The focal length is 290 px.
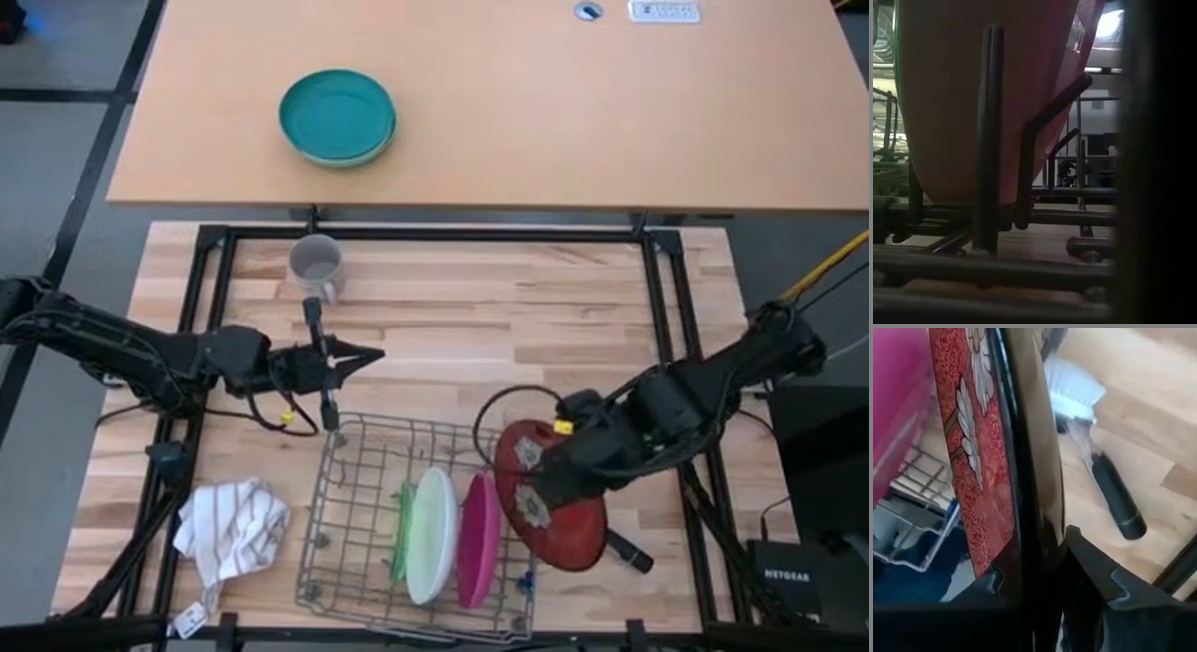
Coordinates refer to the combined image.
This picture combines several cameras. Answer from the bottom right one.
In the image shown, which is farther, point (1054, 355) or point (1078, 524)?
point (1078, 524)

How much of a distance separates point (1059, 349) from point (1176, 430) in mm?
154

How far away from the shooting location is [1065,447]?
0.35 meters

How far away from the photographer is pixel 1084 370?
30.7 cm

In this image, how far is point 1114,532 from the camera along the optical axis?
39.6cm

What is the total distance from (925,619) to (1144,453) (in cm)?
34.4

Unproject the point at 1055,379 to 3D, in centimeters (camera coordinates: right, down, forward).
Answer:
(2.1, -11.5, 30.4)

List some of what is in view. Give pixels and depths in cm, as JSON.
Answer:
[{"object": "dish brush", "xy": [1096, 463], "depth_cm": 33.9}]

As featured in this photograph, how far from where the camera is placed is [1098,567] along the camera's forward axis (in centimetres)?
6.9

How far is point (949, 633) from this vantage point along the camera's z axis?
0.03m

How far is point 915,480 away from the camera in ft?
1.30

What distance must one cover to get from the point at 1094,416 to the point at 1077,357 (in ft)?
0.21

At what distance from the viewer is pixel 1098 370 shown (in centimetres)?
30.7

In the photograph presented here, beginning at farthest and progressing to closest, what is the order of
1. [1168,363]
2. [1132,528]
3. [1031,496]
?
[1132,528] > [1168,363] > [1031,496]

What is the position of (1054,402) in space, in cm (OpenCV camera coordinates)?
(2.0, -9.3, 31.0)

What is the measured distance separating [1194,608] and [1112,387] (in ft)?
1.02

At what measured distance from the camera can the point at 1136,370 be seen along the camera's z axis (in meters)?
0.30

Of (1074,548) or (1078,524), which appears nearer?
(1074,548)
